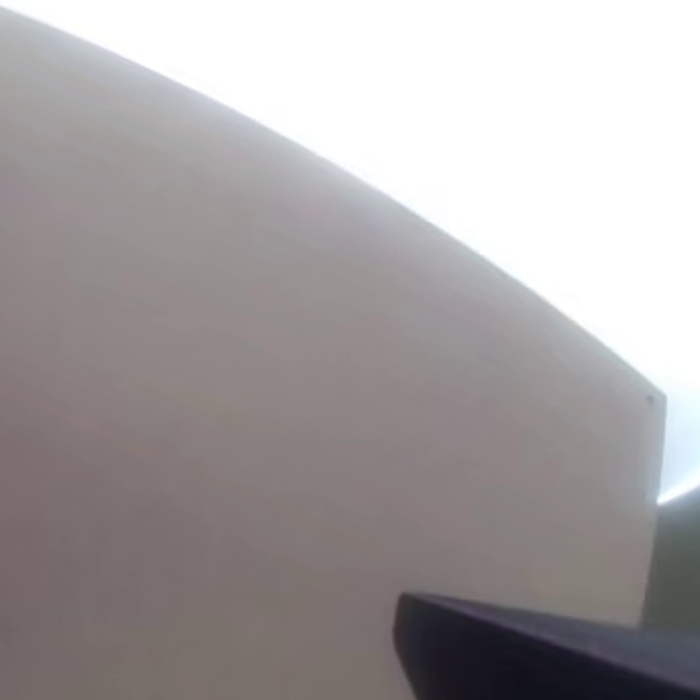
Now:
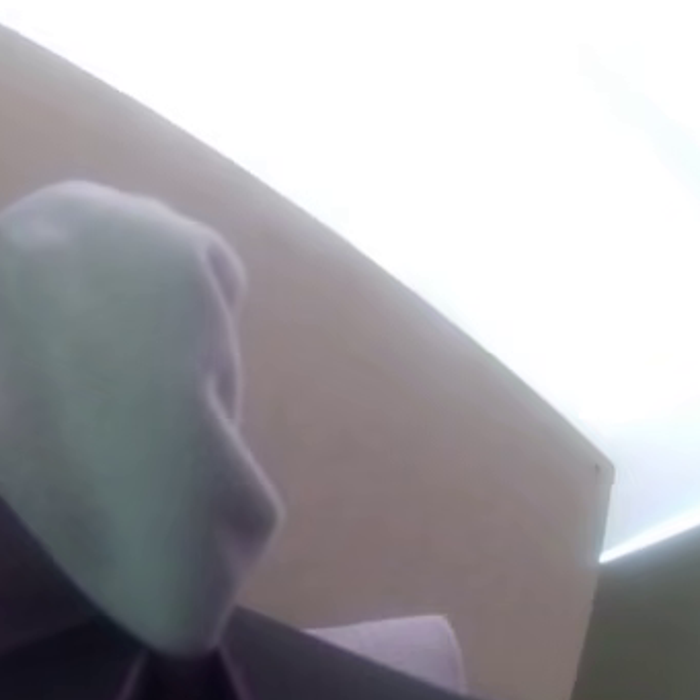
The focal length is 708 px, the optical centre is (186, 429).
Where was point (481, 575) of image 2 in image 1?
[550, 499]
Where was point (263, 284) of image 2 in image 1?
[344, 260]
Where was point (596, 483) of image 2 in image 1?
[651, 414]
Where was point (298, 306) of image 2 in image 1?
[376, 278]
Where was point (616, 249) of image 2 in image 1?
[650, 206]
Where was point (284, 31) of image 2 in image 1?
[332, 30]
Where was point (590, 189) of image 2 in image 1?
[621, 154]
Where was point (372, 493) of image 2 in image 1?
[452, 432]
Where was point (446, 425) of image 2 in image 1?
[510, 372]
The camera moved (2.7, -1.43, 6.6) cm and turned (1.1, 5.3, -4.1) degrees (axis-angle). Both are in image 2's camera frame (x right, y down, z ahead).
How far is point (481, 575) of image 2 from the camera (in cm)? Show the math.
In image 1: (550, 499)
Lens distortion: too large to triangulate
Depth by eye ≈ 38.5 cm
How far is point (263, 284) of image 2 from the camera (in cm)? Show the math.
In image 1: (344, 260)
Lens distortion: too large to triangulate
Depth by eye ≈ 41.8 cm
